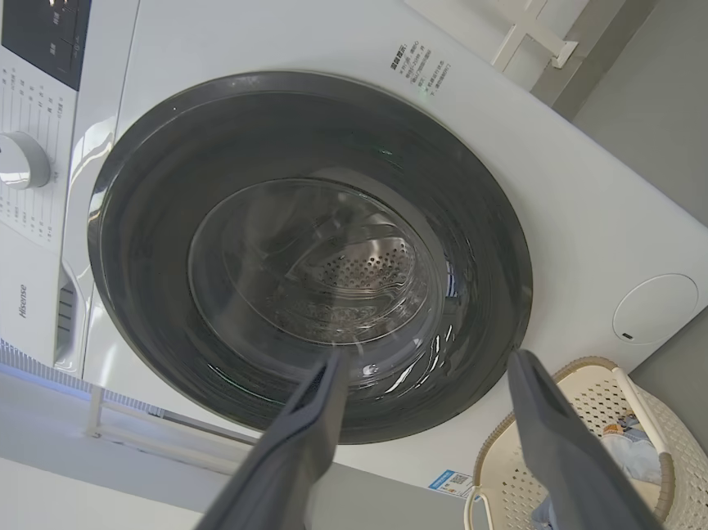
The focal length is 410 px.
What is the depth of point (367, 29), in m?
0.327
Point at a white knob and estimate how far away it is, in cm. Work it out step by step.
Location: (20, 160)
Edges: (15, 132), (21, 189)
Size in pixels = √((21 − 15)² + (189 − 132)²) = 57 px
Actual size ≈ 5.6 cm
Depth = focal length × actual size / size in pixels = 410 × 5.6 / 57 = 40.3 cm
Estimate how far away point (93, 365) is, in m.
0.508
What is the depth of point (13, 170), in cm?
39.2
